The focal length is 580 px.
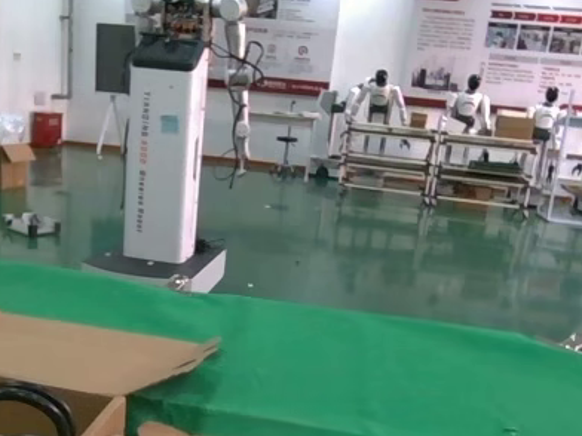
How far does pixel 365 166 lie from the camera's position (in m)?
6.312

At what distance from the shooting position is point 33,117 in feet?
21.770

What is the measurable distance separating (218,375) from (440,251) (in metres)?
4.096

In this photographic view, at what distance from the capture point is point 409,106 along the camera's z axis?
6.535 meters

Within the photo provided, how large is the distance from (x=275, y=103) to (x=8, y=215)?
3445mm

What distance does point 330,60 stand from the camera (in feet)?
21.613

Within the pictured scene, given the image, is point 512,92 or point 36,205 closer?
point 36,205

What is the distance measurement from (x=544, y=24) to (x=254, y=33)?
2.998 m

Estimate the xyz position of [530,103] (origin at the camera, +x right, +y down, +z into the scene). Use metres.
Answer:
(2.509, -1.191, 6.402)

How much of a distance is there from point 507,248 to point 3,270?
447.2 cm

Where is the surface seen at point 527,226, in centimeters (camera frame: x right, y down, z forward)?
(220.3, 8.8, 558.0)

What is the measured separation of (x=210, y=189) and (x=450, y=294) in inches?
114.19

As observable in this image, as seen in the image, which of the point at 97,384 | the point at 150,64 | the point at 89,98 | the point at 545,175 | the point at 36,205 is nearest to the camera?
the point at 97,384

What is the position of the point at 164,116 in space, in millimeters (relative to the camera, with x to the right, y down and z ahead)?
(-541, -427, 2493)

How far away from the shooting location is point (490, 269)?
13.627 feet

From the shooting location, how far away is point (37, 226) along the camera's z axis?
3883 millimetres

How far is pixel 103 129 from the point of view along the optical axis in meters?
6.899

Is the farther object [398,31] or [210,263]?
[398,31]

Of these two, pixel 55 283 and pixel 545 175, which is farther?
pixel 545 175

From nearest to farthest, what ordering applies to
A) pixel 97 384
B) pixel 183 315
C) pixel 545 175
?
pixel 97 384, pixel 183 315, pixel 545 175

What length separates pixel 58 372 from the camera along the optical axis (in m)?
0.467

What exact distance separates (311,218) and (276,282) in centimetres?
171.4

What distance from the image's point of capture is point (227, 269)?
356.2 centimetres
